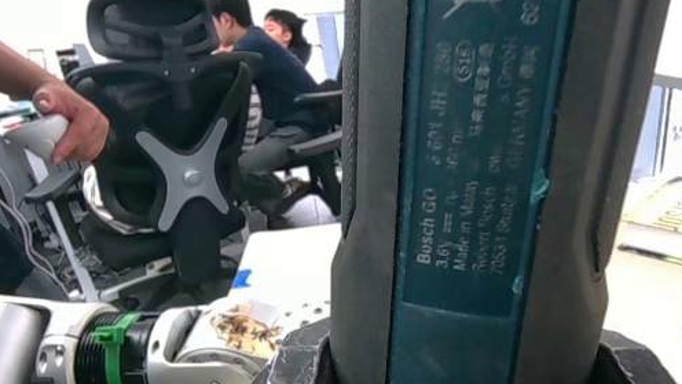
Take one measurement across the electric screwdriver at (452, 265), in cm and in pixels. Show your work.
Actual span ≈ 3.3 cm
Edges: (334, 260), (602, 273)
Span in the image = √((602 − 334)² + (273 − 260)²) = 268 px
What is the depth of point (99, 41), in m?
1.228
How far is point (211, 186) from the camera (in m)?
1.511
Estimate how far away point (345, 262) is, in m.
0.067
